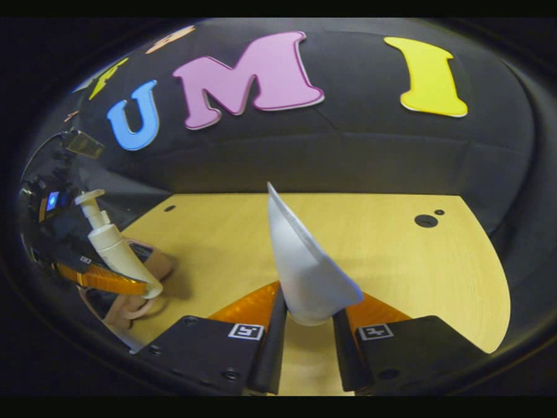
What's the depth to the open suitcase at x=162, y=268? A rough figure will do. Say it as you would aloud.
thirty-two centimetres
How far is the wooden table at x=405, y=263 from where the picture was taken? A rough figure will do. Say it as you would aloud.
twenty-four centimetres
From the camera's viewpoint, is the surface at x=246, y=310 closer in than the surface at x=352, y=235?
yes
What's the camera depth reading for the surface at x=280, y=148? A rough figure will do. Say it as you would aloud.
forty-seven centimetres
How far is the surface at x=371, y=217 from me, looking through this camera? A rough figure will do. Say it as you would aloud.
thirty-seven centimetres
Compute the depth of the surface at x=176, y=135 in camera coordinates. A rough figure will do. Say it as you would aloud.
fifty-one centimetres
